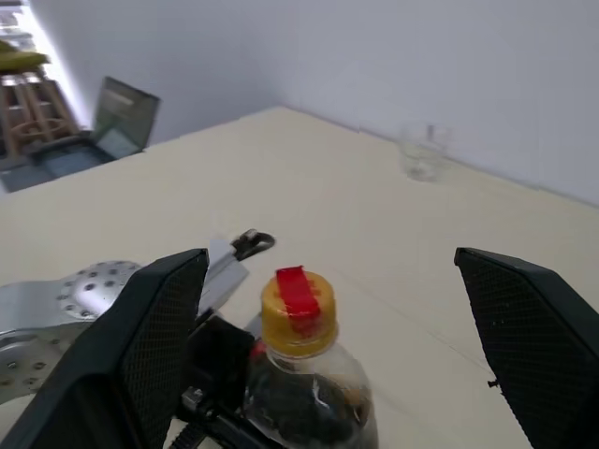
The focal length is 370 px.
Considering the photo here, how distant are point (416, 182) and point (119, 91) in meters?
0.882

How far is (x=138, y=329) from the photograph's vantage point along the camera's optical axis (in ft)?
0.206

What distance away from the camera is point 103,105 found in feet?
3.577

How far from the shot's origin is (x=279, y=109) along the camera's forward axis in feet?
3.236

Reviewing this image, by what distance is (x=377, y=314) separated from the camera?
1.323 feet

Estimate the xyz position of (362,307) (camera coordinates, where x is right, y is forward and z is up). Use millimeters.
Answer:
(77, 412, -95)

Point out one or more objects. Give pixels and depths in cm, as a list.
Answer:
- yellowish cap (298,310): 12.2 cm

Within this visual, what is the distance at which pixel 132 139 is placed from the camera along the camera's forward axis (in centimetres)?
100.5

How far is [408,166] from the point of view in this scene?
0.667 meters

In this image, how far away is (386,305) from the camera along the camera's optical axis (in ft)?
1.363

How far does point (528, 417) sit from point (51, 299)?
0.856 feet

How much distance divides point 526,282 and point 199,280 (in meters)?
0.075

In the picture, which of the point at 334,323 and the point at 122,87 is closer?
the point at 334,323

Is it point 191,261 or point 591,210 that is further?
point 591,210

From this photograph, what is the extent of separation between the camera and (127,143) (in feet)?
3.318

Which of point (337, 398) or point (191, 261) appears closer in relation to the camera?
point (191, 261)

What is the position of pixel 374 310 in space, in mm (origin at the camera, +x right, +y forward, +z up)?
(90, 410, -97)

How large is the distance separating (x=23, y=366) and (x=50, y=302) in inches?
1.52
